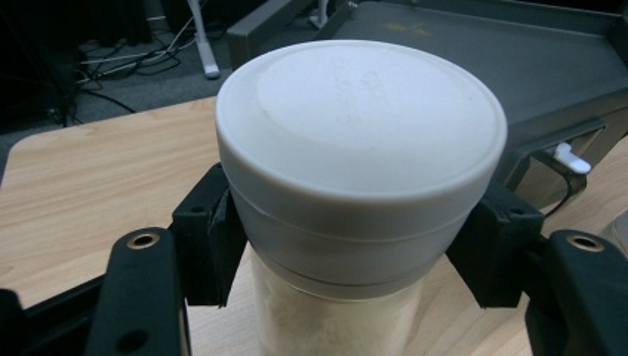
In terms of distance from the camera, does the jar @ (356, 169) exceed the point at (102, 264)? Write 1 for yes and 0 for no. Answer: 0
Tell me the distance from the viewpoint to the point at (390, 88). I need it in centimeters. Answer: roughly 7.6 cm
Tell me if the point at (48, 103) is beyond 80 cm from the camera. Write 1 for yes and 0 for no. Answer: 1
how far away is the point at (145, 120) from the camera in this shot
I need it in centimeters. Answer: roughly 35.2 cm
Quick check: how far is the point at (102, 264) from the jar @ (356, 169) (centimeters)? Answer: roughly 24.6 cm
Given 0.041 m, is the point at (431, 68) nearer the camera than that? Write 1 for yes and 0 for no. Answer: 0
